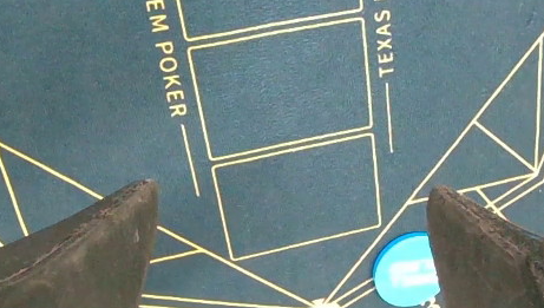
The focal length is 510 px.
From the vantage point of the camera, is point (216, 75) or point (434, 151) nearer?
point (216, 75)

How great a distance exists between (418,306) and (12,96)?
0.864 feet

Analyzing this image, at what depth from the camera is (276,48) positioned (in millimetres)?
251

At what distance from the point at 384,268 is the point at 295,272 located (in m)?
0.055

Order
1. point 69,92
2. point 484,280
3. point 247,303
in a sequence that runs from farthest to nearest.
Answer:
point 247,303 > point 69,92 > point 484,280

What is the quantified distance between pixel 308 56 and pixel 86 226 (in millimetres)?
171

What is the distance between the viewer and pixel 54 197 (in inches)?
10.32

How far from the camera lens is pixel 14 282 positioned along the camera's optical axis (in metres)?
0.079

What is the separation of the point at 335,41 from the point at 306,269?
134mm

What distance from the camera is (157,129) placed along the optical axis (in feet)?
0.844

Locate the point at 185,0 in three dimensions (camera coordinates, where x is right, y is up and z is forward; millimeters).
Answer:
(-40, 71, 236)

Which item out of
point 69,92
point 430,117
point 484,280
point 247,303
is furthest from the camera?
point 247,303

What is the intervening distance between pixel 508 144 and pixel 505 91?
34mm

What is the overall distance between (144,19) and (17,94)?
0.069 metres

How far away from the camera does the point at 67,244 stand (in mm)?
97

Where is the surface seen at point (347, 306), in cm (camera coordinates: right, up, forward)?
(4.7, -9.4, 31.9)

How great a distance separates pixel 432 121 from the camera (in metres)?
0.281

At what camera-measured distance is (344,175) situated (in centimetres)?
28.4

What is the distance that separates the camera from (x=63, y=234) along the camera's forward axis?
104mm

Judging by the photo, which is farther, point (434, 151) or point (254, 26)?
point (434, 151)

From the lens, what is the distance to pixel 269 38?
24.9cm

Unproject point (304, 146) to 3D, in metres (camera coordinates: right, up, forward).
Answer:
(0.018, 0.004, 0.274)

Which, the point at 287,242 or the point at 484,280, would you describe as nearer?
the point at 484,280
